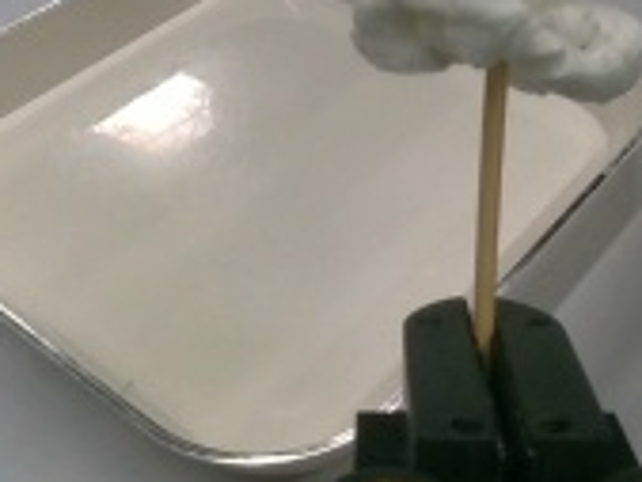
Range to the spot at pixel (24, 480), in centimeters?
Depth: 15.5cm.
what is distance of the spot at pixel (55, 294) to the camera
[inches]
7.2in, roughly.
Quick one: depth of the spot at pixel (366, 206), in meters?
It's roughly 0.197m from the lens.
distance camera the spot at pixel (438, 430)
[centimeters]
Close to 7.9cm.
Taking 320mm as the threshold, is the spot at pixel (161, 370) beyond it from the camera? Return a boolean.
False
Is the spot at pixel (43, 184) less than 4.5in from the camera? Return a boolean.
False
